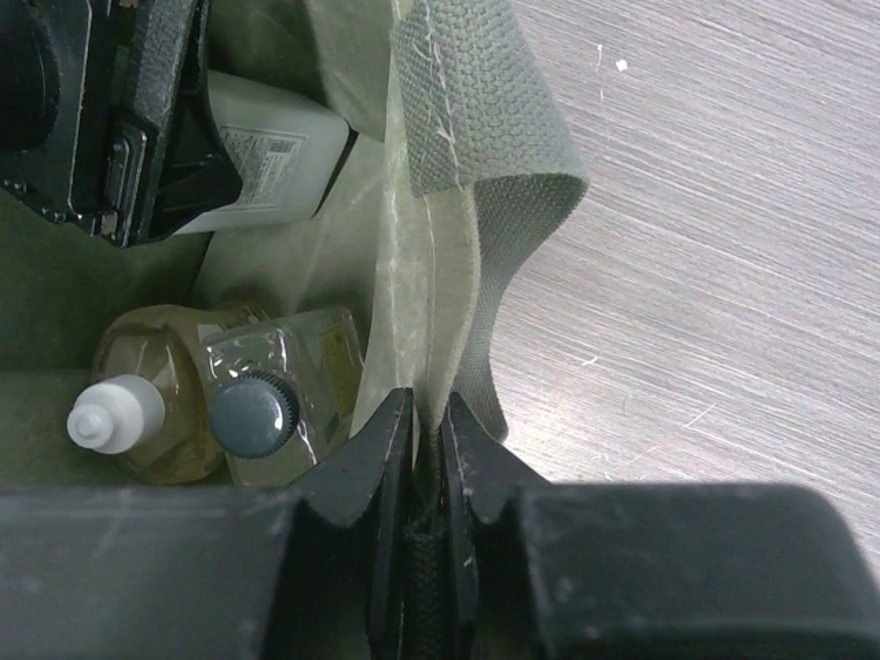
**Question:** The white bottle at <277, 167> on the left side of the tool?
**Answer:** Yes.

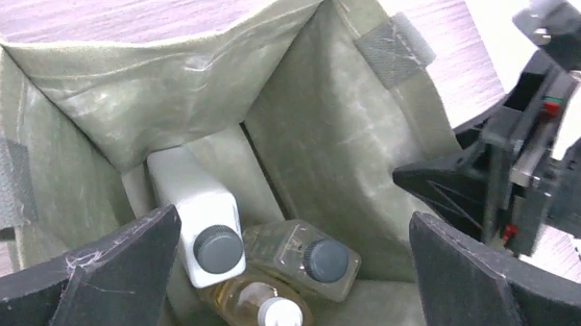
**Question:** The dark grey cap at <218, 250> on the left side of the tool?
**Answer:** Yes.

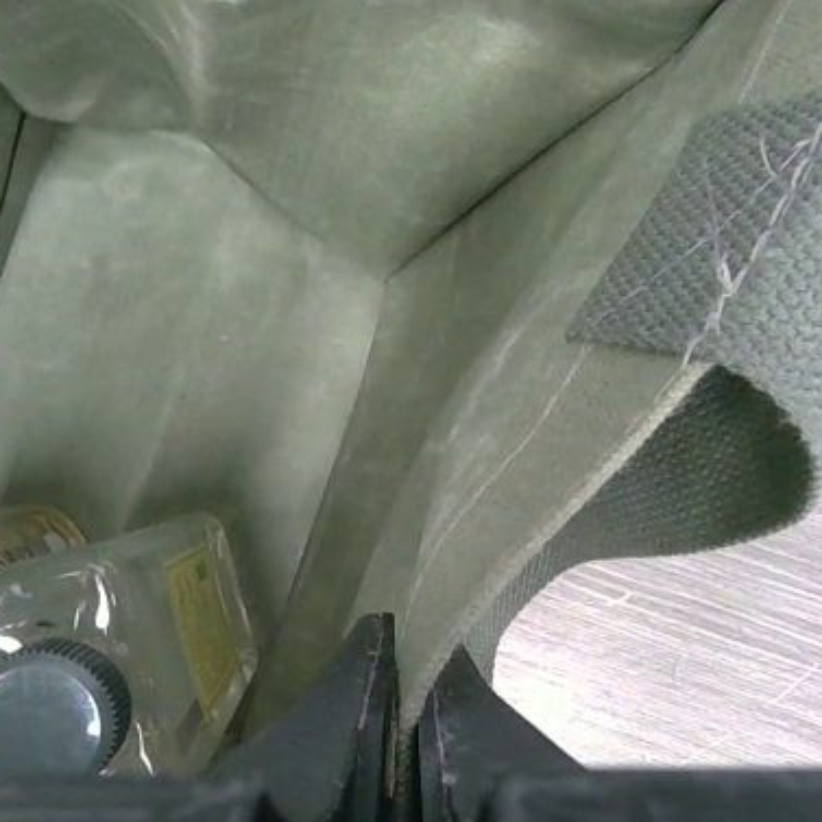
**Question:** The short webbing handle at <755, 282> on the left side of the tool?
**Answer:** No.

